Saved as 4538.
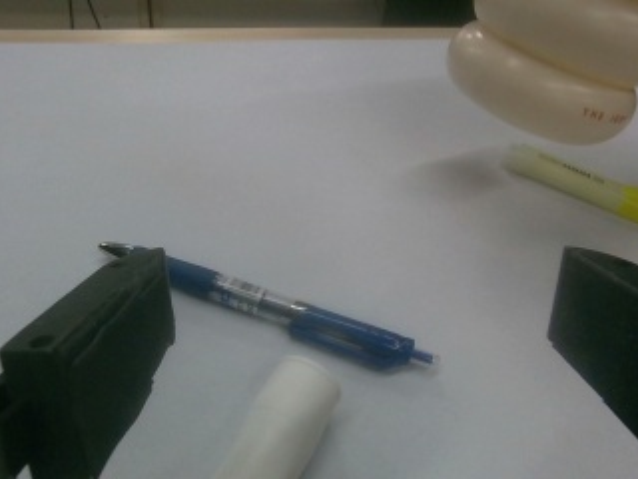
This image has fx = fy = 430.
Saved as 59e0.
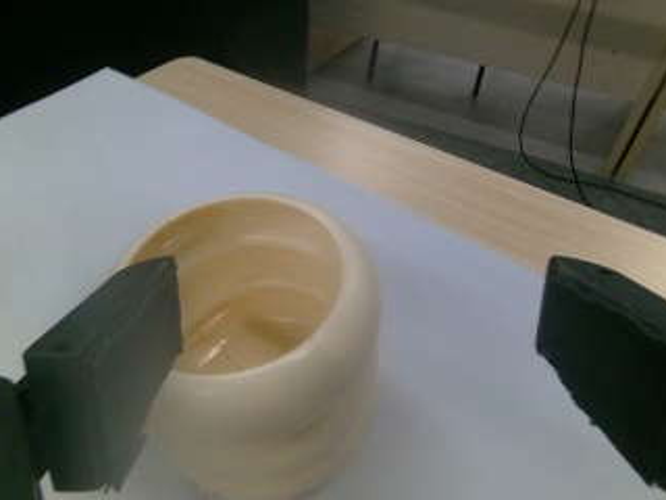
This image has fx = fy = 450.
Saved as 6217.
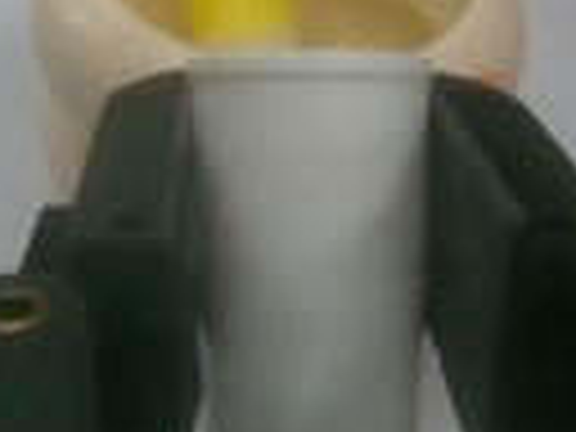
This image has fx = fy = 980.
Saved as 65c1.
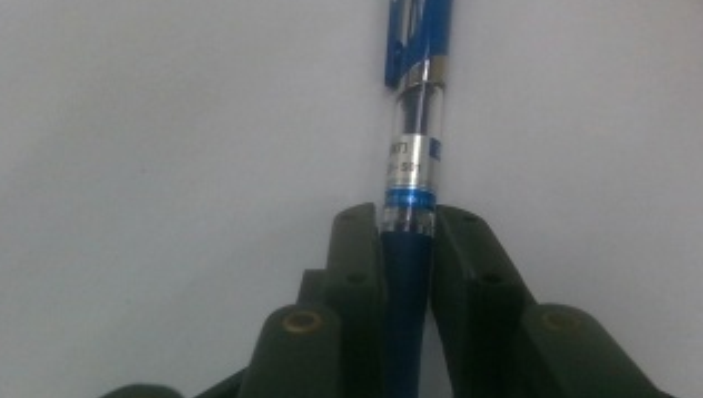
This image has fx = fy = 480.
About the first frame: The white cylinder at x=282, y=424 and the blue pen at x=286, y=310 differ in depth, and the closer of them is the white cylinder.
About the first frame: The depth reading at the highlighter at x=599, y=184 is 292 mm.
